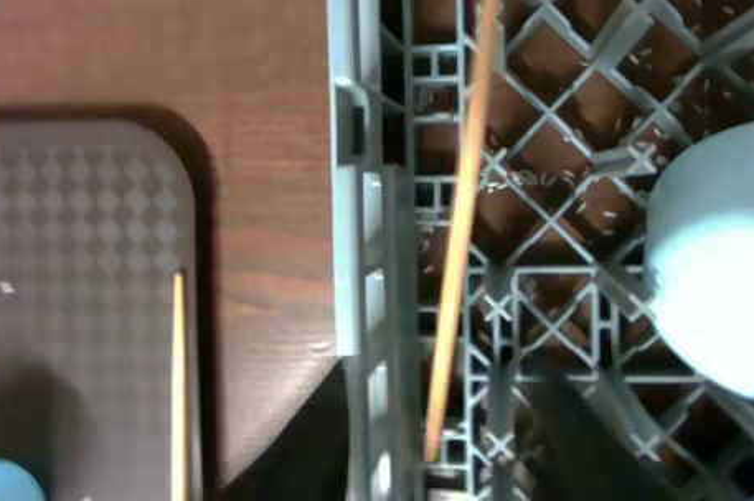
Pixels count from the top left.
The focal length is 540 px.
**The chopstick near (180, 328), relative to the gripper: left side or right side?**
Left

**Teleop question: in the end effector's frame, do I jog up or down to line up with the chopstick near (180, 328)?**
Down

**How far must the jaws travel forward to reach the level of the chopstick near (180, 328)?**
About 17.6 cm

